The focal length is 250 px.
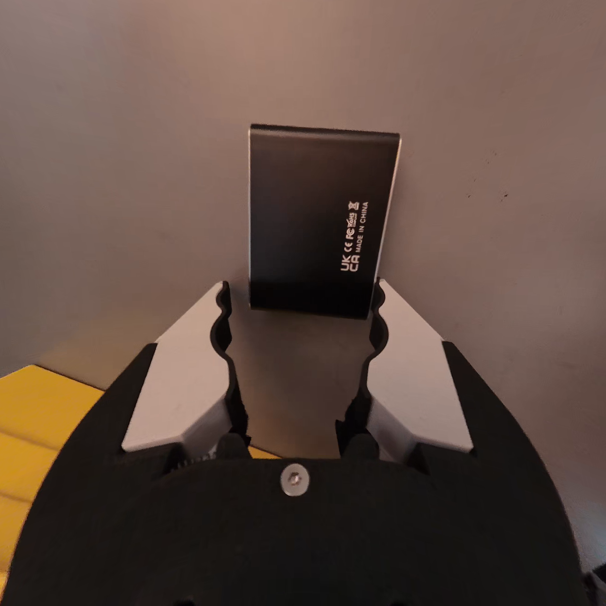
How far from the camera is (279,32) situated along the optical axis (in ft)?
0.37

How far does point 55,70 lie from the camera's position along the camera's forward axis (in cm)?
12.3

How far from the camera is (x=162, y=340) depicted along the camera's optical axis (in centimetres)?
9.1

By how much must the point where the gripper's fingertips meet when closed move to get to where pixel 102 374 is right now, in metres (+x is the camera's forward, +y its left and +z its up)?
(0.038, 0.150, -0.068)

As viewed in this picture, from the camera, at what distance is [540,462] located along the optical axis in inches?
2.21

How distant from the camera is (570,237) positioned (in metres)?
0.14

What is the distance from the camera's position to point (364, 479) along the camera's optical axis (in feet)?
0.16

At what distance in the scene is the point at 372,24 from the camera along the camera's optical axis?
11.0 centimetres

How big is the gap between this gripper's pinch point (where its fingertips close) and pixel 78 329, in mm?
161

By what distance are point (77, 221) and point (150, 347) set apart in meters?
0.12

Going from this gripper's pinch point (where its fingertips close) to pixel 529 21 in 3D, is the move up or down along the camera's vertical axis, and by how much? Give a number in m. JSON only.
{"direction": "up", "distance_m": 0.103}

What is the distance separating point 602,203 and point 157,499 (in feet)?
0.70

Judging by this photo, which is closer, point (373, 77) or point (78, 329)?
point (373, 77)

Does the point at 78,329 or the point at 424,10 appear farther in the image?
the point at 78,329

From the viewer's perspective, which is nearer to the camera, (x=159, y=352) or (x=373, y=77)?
(x=159, y=352)

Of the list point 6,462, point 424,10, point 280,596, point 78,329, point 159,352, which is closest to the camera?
point 280,596

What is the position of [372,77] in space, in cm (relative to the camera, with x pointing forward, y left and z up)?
(11.6, -3.2, 10.3)

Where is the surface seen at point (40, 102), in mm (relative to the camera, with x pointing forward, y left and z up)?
(128, 133, 101)

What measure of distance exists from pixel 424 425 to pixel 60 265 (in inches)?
8.45

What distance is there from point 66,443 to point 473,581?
85mm

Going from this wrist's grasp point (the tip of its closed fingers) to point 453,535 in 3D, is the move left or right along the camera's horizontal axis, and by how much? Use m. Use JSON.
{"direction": "right", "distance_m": 0.026}

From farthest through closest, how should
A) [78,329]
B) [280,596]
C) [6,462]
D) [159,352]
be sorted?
[78,329] → [6,462] → [159,352] → [280,596]

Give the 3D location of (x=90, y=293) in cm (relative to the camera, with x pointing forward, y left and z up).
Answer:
(16.6, 13.9, 0.6)

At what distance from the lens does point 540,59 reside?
11.0cm

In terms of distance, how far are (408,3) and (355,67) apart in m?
0.03

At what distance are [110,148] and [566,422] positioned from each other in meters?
0.34

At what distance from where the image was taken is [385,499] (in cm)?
4.7
